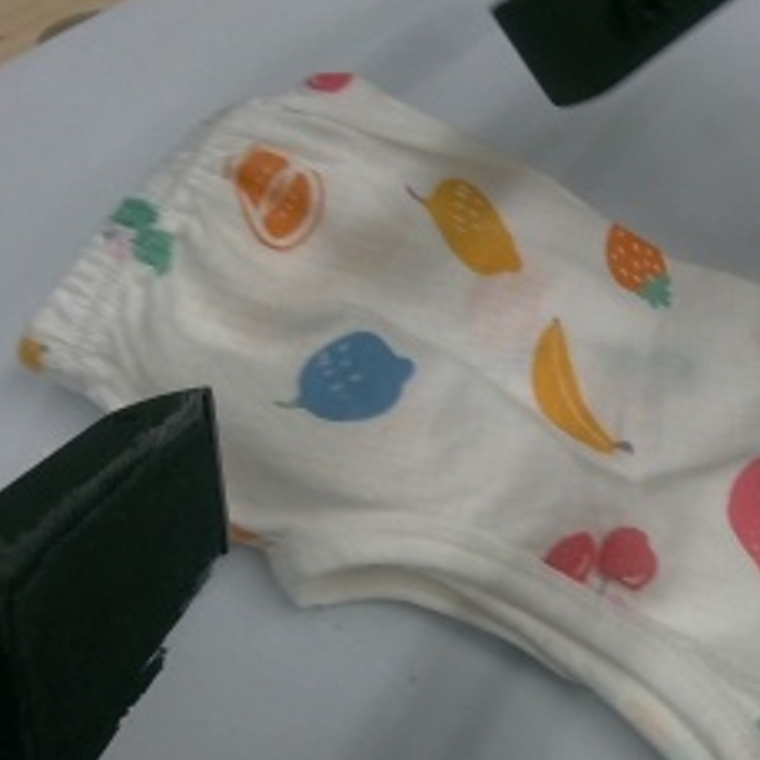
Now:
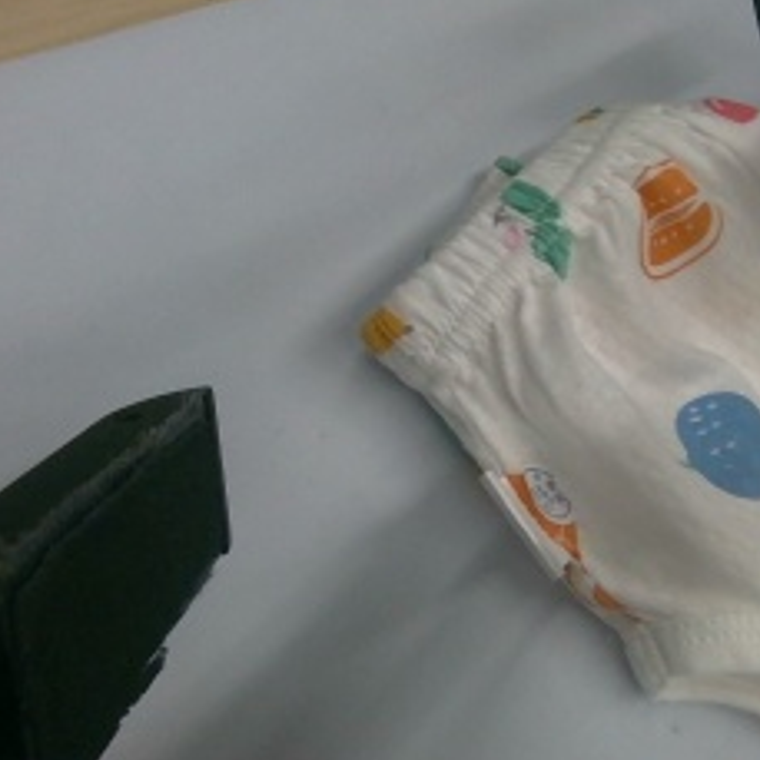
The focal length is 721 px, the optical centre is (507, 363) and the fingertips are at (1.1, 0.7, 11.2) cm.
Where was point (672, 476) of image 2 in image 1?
[257, 417]
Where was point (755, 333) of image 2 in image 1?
[402, 273]
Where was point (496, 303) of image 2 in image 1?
[108, 309]
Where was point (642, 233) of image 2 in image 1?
[248, 215]
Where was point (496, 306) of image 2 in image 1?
[109, 311]
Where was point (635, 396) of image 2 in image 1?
[260, 356]
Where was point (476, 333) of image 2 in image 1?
[99, 337]
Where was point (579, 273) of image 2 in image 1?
[184, 264]
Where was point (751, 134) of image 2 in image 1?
[346, 99]
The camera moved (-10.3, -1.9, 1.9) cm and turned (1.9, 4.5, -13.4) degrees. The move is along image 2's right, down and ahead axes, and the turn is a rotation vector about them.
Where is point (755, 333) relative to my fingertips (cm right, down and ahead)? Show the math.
Same point in image 1: (402, 273)
Lens distortion: small
Without the rotation = (402, 273) rotated by (-1.9, -4.5, 13.4) degrees = (366, 267)
Parallax in x = 366 - 755 = -389 px
Pixels from centre = 366 - 507 = -141 px
Depth = (focal length × move right - pixels from centre × move ahead) / parallax = (721 × (-10.3) - (-141) × 1.9) / (-389) = (-7426.3 - (-267.9)) / (-389) = -7158.4 / (-389) = 18.4 cm
Right of the camera = (x - centre x) × depth / focal length = (755 - 507) × 18.4 / 721 = 6.3 cm
Down from the camera = (y - centre y) × depth / focal length = (333 - 363) × 18.4 / 721 = -0.8 cm
From the fingertips = (right, down, depth) - fingertips = (6.3, -0.8, 18.4) - (1.1, 0.7, 11.2) = (5.2, -1.5, 7.2) cm
If I closed now, would that point be between the fingertips? no
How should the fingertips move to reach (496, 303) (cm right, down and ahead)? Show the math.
Same point in image 1: (108, 309)
Lens distortion: small
Without the rotation = (108, 309) rotated by (-1.9, -4.5, 13.4) degrees = (55, 229)
Parallax in x = 55 - 496 = -441 px
Pixels from centre = 55 - 507 = -452 px
Depth = (focal length × move right - pixels from centre × move ahead) / parallax = (721 × (-10.3) - (-452) × 1.9) / (-441) = (-7426.3 - (-858.8)) / (-441) = -6567.5 / (-441) = 14.9 cm
Right of the camera = (x - centre x) × depth / focal length = (496 - 507) × 14.9 / 721 = -0.2 cm
Down from the camera = (y - centre y) × depth / focal length = (303 - 363) × 14.9 / 721 = -1.2 cm
From the fingertips = (right, down, depth) - fingertips = (-0.2, -1.2, 14.9) - (1.1, 0.7, 11.2) = (-1.3, -1.9, 3.7) cm
If I closed now, would that point be between the fingertips? no
